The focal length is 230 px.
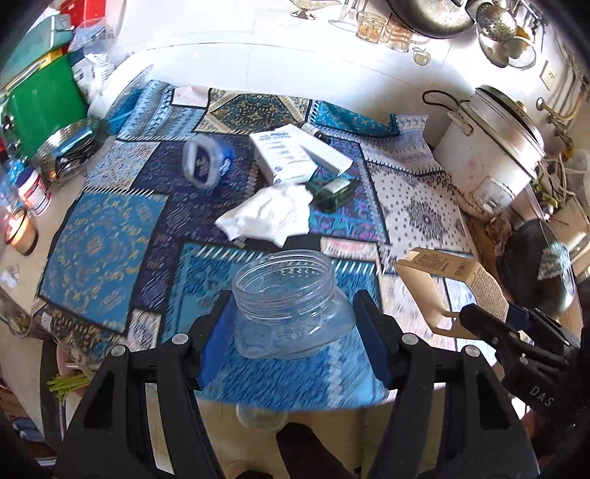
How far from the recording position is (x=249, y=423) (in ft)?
1.923

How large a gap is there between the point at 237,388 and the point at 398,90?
2.066 ft

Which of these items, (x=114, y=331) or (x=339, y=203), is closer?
(x=114, y=331)

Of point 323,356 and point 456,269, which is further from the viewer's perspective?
point 323,356

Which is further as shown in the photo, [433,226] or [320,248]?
[433,226]

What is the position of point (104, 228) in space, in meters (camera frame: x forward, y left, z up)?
(0.238, 0.272, 0.013)

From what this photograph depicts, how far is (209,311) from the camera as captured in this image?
22.0cm

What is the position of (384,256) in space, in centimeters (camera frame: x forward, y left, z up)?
(30.8, -12.7, -2.6)

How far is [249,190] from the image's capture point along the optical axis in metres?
0.326

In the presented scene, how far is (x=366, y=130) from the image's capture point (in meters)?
0.483

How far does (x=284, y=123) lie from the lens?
0.459 metres

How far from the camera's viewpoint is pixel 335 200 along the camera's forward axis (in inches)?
11.80

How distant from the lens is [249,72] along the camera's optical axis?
1.321ft

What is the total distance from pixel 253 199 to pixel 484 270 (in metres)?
0.259

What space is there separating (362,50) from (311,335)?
20.93 inches

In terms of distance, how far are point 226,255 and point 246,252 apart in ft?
0.080

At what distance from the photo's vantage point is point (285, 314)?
0.102m

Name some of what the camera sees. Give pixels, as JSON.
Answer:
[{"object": "clear plastic jar", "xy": [286, 302]}]
